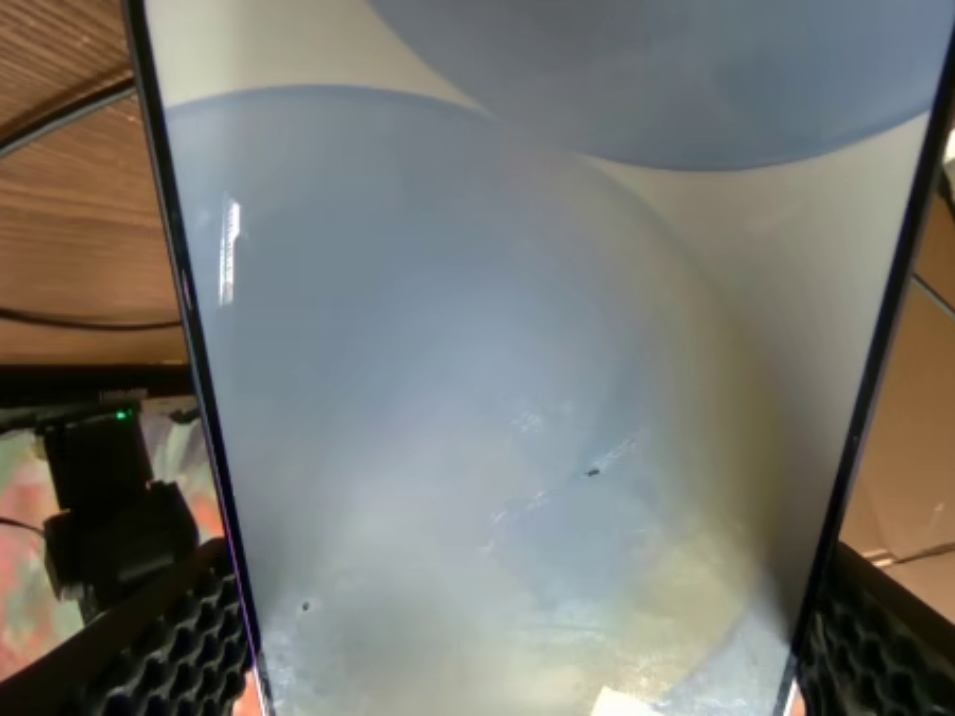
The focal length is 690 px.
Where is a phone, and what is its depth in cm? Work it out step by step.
Location: (543, 172)
Edges: (187, 334), (890, 334)
Size in pixels = 890 − 187 = 703 px
Real size ≈ 7.9 cm
Distance = focal length × real size / size in pixels = 690 × 7.9 / 703 = 7.8 cm
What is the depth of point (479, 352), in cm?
7.9
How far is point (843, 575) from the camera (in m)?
0.085
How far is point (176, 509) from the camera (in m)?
0.464
